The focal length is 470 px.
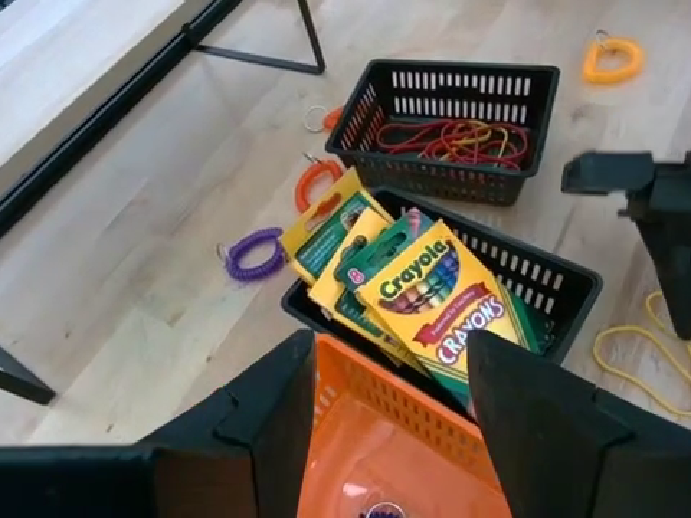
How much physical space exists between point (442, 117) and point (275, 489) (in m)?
0.387

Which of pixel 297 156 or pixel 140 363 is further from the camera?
pixel 297 156

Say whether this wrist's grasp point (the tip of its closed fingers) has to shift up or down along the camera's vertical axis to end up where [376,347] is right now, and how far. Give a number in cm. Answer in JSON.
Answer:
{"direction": "down", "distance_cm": 3.1}

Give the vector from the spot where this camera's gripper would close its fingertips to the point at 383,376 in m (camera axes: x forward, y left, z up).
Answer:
(0.134, -0.010, -0.041)

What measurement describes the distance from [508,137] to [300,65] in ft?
0.821

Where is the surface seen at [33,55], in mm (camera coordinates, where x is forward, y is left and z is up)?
(341, 229, 150)

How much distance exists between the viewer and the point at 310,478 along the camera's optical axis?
27.6 cm

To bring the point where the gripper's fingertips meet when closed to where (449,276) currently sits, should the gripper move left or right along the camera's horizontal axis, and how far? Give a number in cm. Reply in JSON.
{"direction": "right", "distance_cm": 5.0}

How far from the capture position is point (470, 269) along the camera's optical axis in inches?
10.70

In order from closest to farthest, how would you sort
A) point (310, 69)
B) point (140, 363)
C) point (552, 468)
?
point (552, 468) → point (140, 363) → point (310, 69)

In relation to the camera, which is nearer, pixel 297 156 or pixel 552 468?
pixel 552 468

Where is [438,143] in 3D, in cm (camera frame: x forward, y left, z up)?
(39.5, -7.9, 9.8)

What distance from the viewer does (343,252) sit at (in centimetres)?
28.0

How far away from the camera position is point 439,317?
25.8 centimetres

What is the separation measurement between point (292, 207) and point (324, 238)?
0.120 metres

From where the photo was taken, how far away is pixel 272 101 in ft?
1.614

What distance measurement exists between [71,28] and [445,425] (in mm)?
386

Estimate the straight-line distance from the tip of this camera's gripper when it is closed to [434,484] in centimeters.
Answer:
18.8

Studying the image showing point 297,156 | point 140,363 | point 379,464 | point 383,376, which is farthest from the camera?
point 297,156

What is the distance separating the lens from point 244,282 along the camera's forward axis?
0.370 metres

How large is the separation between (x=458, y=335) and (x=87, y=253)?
0.347 meters

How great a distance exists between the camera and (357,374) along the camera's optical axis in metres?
0.265

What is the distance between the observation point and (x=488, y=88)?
0.373m

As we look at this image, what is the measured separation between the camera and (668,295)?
0.814 feet

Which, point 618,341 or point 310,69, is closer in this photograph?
point 618,341

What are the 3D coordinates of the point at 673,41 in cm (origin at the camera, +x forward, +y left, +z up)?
(40.9, -29.0, 19.3)

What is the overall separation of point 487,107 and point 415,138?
6.4cm
